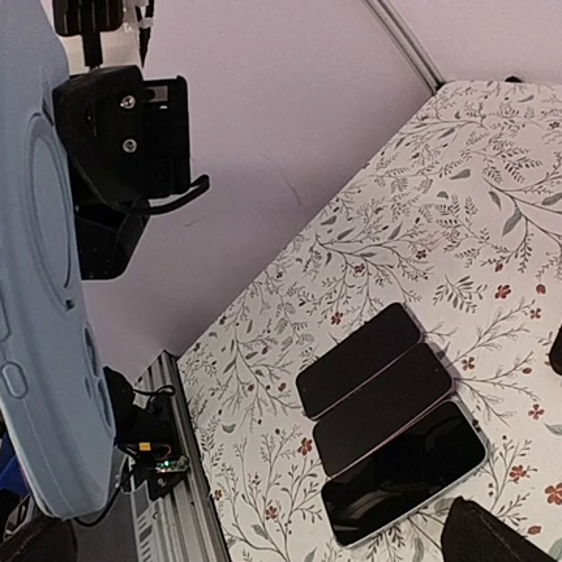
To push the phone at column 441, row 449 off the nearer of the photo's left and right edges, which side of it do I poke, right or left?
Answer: left
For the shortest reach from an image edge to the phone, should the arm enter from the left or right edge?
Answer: right
